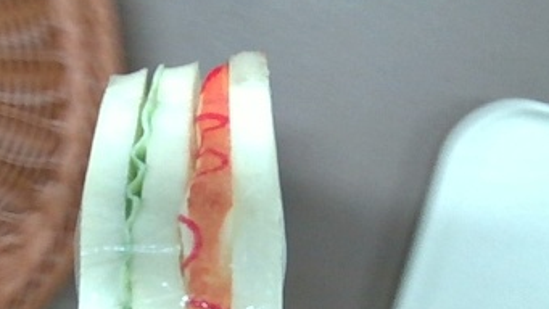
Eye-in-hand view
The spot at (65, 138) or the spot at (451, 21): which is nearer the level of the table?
The spot at (451, 21) is lower.
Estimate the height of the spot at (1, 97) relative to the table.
Its height is 0.016 metres.
